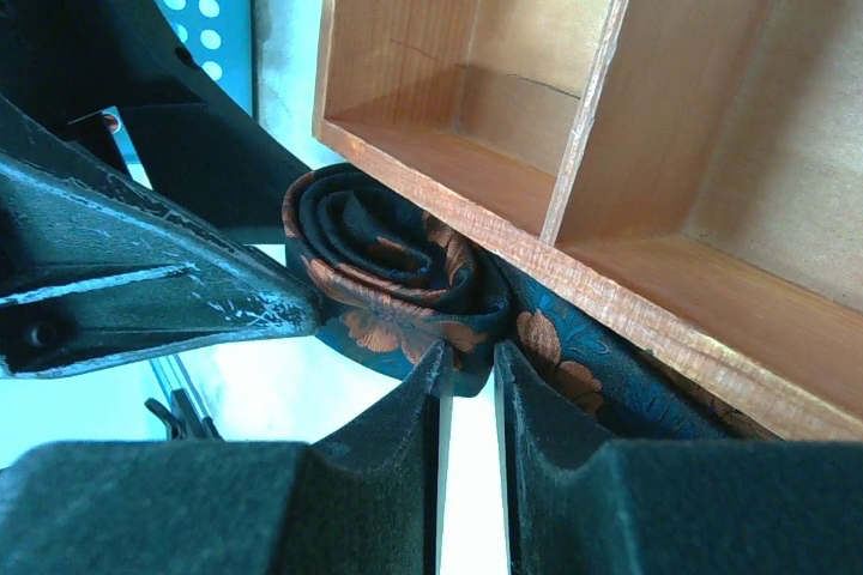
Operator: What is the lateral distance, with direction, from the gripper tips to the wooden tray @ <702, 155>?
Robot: right 0.047 metres
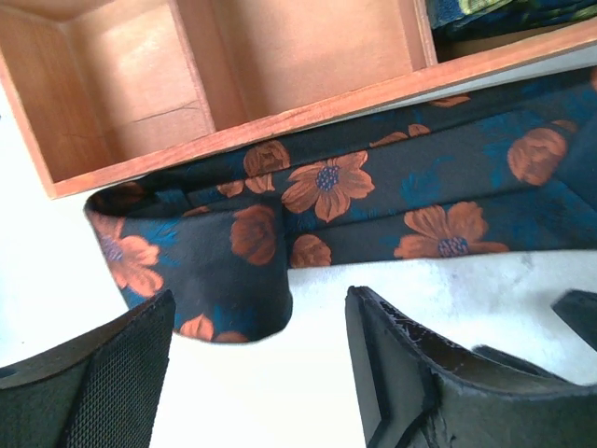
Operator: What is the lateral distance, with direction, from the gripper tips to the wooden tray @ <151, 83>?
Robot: left 0.062 metres
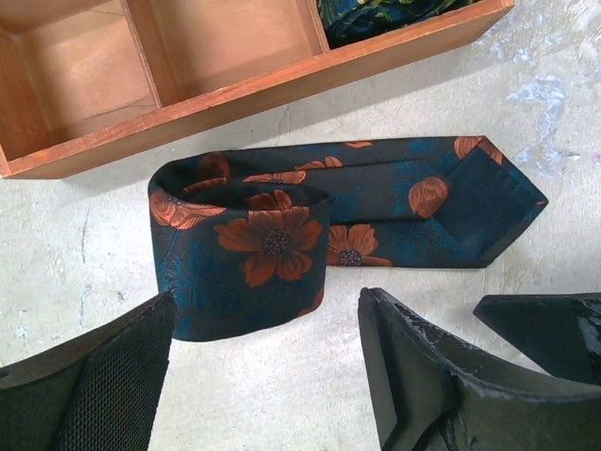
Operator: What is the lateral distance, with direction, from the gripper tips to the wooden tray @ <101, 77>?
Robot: left 0.105 metres
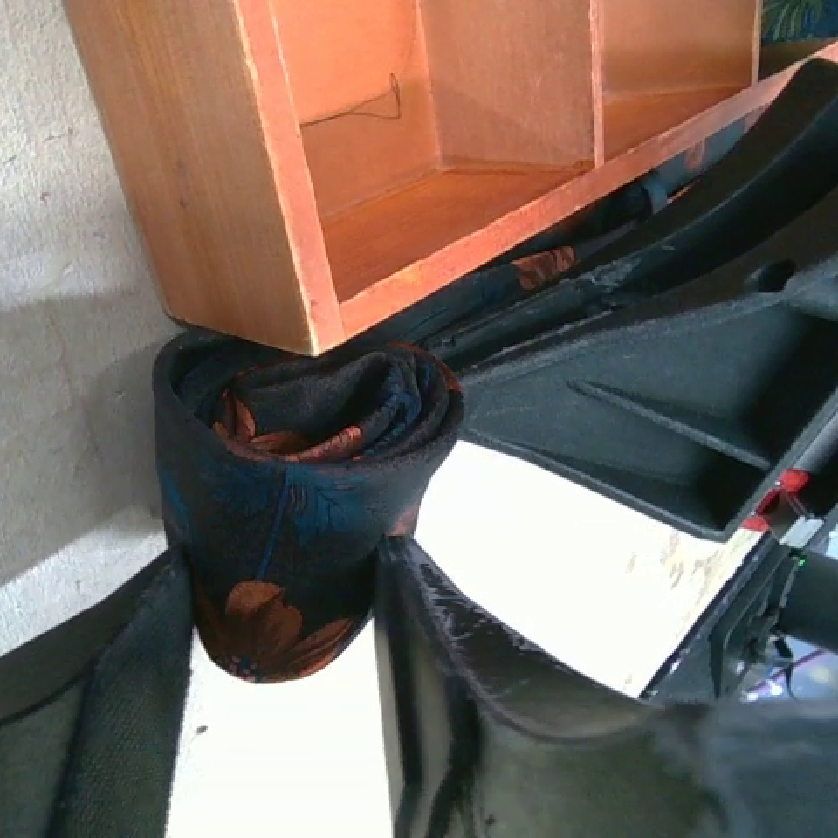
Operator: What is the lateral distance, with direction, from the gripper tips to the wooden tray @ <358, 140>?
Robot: right 0.013 metres
